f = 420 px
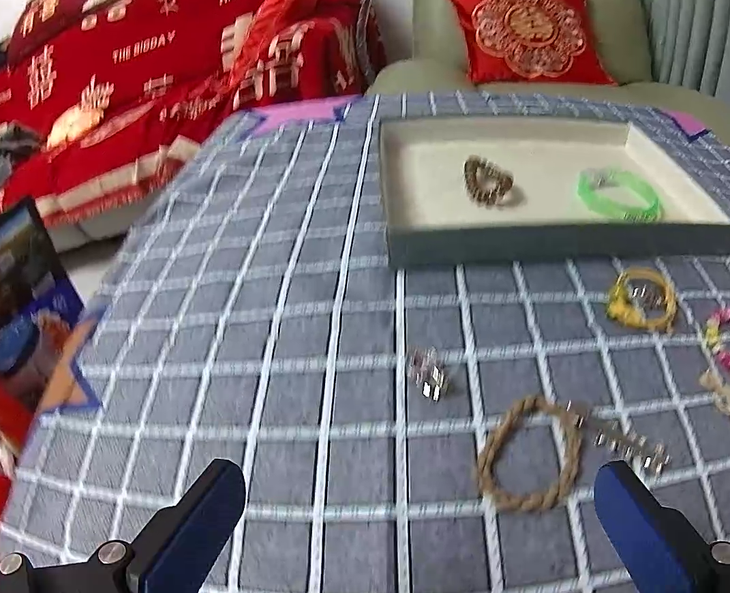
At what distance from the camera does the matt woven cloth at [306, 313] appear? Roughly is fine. roughly 26 centimeters
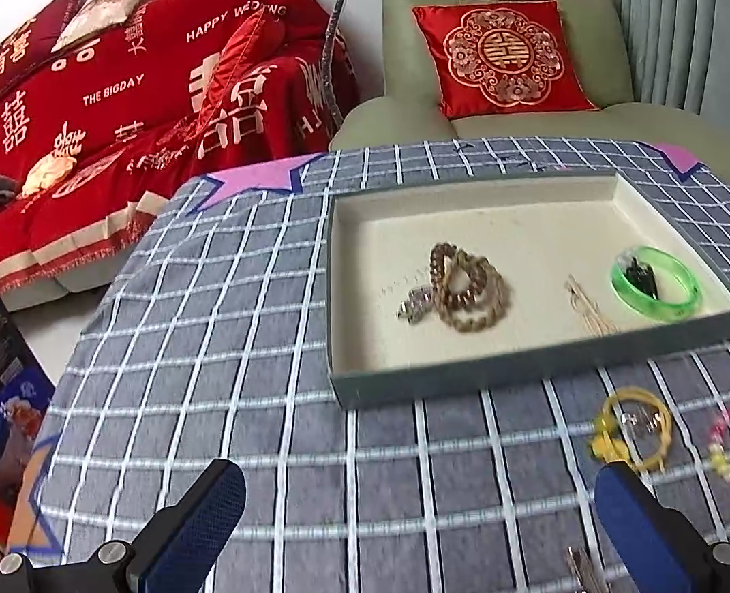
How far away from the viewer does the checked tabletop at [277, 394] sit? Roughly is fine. roughly 26 centimeters
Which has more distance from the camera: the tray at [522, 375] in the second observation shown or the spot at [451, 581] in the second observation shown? the tray at [522, 375] in the second observation shown
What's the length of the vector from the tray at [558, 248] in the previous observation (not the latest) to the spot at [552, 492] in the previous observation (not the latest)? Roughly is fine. roughly 17 centimeters
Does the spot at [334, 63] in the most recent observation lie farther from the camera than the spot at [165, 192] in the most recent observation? yes
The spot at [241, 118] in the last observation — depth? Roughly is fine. roughly 85 centimeters
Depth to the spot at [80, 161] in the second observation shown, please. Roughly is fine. roughly 134 centimeters
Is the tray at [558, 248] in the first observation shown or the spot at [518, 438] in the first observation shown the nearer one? the spot at [518, 438] in the first observation shown
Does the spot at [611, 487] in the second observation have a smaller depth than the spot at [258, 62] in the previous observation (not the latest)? yes
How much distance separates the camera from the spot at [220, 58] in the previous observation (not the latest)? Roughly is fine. roughly 132 centimeters
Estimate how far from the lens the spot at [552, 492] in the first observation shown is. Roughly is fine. roughly 16 centimeters
